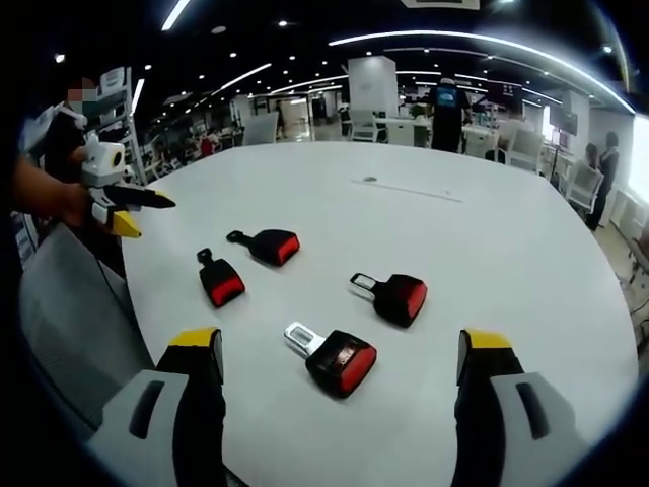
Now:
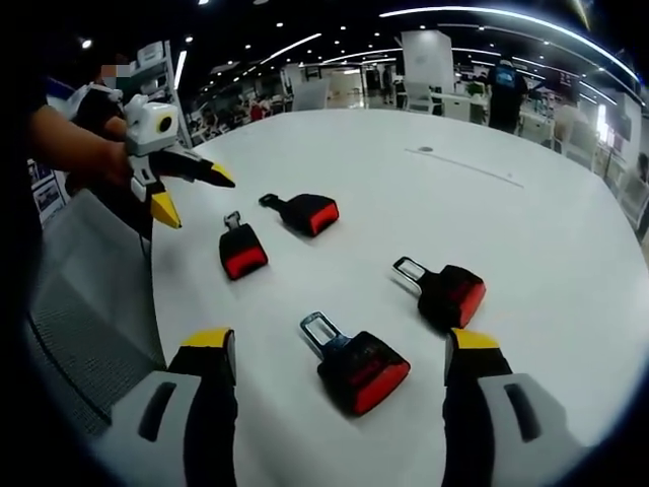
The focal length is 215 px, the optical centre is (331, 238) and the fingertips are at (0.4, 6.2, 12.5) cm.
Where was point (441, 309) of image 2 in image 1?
[393, 308]
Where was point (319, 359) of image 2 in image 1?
[303, 359]
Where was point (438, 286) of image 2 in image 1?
[387, 291]
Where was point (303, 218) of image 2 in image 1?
[271, 250]
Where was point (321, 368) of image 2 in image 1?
[307, 363]
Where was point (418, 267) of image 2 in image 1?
[370, 279]
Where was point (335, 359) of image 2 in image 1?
[316, 355]
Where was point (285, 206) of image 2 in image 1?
[252, 241]
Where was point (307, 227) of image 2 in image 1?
[275, 258]
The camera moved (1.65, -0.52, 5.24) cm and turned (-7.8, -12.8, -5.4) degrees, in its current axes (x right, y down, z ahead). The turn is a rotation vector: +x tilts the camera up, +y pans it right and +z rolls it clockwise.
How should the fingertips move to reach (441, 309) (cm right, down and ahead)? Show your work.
Match in image 1: (393, 308)
Lens distortion: too large to triangulate
Depth by eye ≈ 14.8 cm
Right of the camera ≈ 8.7 cm
Down from the camera ≈ 5.7 cm
From the fingertips = (right, down, depth) - fingertips = (8.7, 5.7, 14.8) - (0.4, 6.2, 12.5) = (8.3, -0.5, 2.3) cm
Between the fingers? no
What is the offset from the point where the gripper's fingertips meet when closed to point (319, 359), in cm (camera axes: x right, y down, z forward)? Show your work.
Match in image 1: (303, 359)
Lens distortion: significant, but it mostly cancels in the depth
Without the rotation = (303, 359) rotated by (7.8, 12.8, 5.4) degrees = (342, 321)
Shift in y = 321 - 359 = -38 px
Pixels from centre = 321 - 238 = 83 px
Depth = (focal length × move down - pixels from centre × move ahead) / shift = (215 × (-0.52) - 83 × 5.24) / (-38) = (-111.8 - 434.92) / (-38) = -546.72 / (-38) = 14.4 cm
Right of the camera ≈ -0.9 cm
Down from the camera ≈ 9.2 cm
From the fingertips = (right, down, depth) - fingertips = (-0.9, 9.2, 14.4) - (0.4, 6.2, 12.5) = (-1.3, 3.0, 1.9) cm
Between the fingers? no
